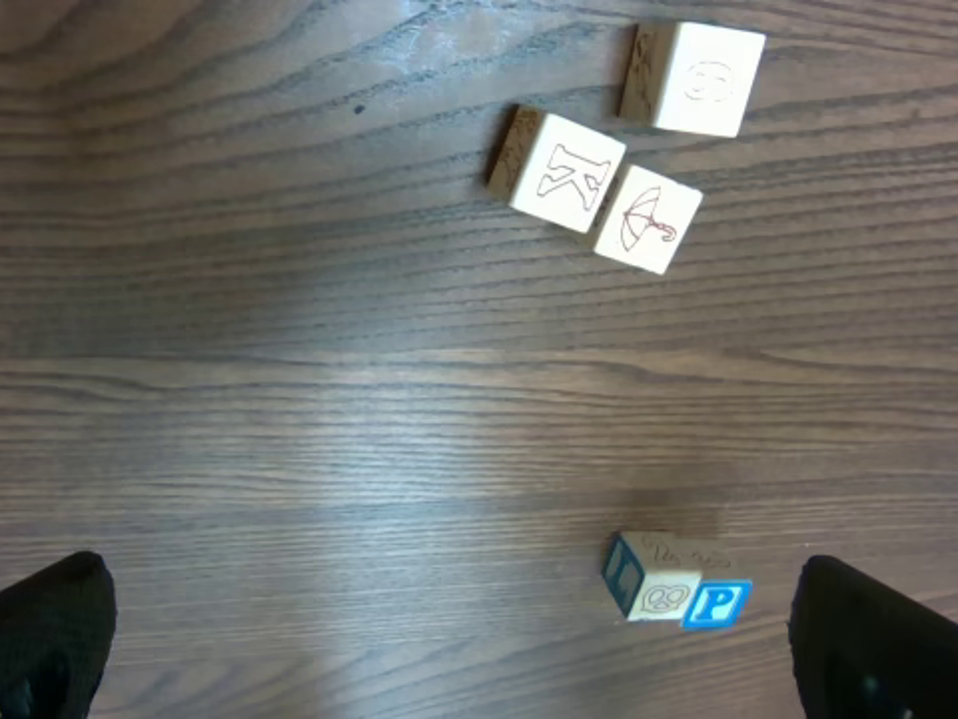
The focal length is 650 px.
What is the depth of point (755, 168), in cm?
24.6
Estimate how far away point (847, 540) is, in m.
0.356
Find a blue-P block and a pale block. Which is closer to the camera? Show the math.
Blue-P block: at (717, 600), depth ≈ 30.6 cm
Pale block: at (557, 158), depth ≈ 19.8 cm
Compare the depths: 19.8 < 30.6
Closer to the camera: pale block
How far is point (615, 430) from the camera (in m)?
0.288
